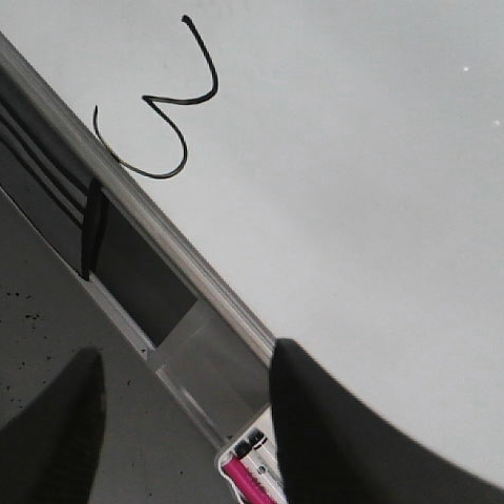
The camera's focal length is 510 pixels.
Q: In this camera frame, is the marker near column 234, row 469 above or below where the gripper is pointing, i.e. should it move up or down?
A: Down in the wrist-cam view.
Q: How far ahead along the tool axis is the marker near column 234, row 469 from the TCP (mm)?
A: The marker near column 234, row 469: 240 mm.
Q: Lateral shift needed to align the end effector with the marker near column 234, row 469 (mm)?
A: 39 mm right or so.
